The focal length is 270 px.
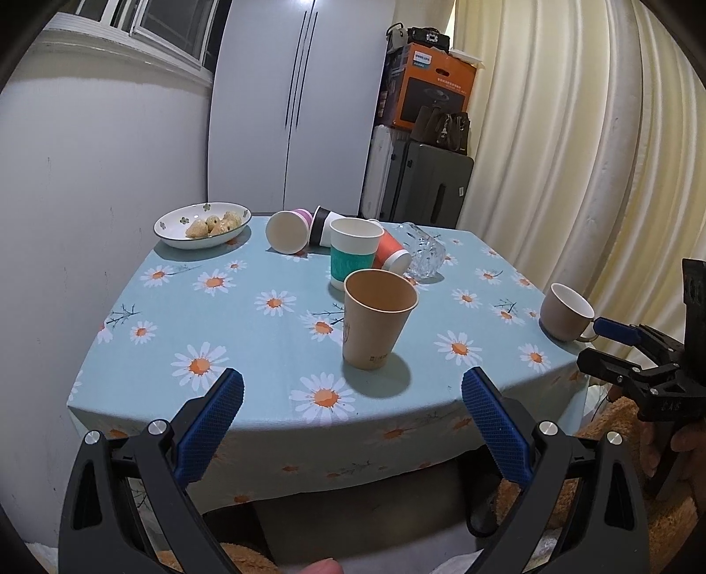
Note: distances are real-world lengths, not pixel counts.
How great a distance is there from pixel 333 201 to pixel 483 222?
96.2cm

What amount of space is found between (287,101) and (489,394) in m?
1.72

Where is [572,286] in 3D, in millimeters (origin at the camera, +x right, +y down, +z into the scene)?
(791, -34, 762)

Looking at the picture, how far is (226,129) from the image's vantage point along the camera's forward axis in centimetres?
126.3

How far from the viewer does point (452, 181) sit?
4.197 feet

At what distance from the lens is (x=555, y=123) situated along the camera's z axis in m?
0.72

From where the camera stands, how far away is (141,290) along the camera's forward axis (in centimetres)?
31.6

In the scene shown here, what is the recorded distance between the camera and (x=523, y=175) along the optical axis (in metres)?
0.97

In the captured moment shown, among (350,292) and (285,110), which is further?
(285,110)

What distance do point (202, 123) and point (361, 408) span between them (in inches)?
66.22

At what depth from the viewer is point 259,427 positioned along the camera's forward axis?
209 millimetres

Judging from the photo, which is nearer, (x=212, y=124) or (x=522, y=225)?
(x=522, y=225)

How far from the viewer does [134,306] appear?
0.29m

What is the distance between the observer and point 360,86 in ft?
4.27

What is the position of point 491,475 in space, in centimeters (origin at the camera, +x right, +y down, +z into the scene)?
(32.1, 42.2, 48.0)

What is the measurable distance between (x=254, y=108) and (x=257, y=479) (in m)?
1.70

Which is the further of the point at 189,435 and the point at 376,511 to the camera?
the point at 376,511

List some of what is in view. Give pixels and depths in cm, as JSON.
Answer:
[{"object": "blue daisy cloth", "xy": [247, 327], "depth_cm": 30.7}, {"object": "black-banded cup", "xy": [321, 228], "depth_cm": 46.6}, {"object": "brown paper cup", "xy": [375, 322], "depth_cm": 23.9}, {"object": "teal-sleeved cup", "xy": [355, 258], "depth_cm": 36.3}, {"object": "orange cup", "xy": [391, 256], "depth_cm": 41.5}, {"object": "beige mug", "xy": [567, 317], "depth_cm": 34.1}]
